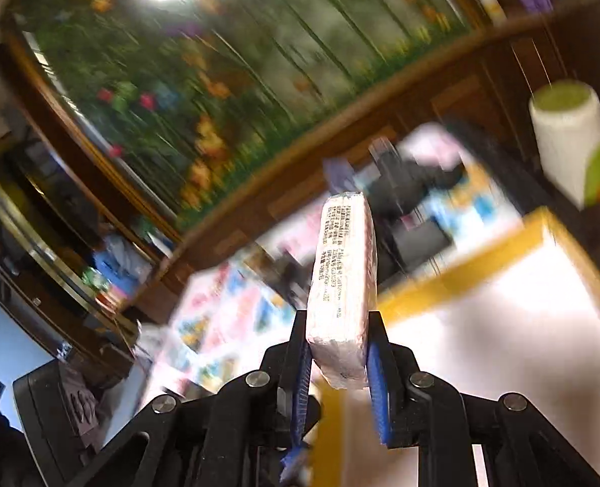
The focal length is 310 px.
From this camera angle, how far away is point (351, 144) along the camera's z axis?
1211 millimetres

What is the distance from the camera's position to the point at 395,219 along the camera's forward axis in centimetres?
40.3

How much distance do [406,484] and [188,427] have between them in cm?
20.0

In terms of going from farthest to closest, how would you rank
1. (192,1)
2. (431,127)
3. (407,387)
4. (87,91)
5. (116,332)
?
(116,332) > (87,91) > (192,1) > (431,127) > (407,387)

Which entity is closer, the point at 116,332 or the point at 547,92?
the point at 547,92

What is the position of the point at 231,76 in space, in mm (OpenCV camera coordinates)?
(-314, -712, 1172)

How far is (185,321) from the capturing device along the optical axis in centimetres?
72.2

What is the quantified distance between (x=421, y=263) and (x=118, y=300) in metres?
2.223

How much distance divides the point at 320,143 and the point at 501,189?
0.990 metres

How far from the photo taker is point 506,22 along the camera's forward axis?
762 mm

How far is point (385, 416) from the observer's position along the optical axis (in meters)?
0.069

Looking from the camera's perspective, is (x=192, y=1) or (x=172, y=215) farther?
(x=172, y=215)

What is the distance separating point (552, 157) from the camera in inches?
29.33

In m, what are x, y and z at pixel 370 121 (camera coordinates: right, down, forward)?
(0.273, -0.488, 1.141)

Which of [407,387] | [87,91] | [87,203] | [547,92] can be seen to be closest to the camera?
[407,387]

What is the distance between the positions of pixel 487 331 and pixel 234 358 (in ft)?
1.264

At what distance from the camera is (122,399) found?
8.987ft

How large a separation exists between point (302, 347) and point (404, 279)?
255 mm

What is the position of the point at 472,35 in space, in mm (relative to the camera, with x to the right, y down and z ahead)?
(645, -820, 861)

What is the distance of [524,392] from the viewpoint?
15.5 cm

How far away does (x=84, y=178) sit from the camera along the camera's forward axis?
148.7cm

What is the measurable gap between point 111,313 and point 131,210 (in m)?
0.931

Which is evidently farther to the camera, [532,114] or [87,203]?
[87,203]
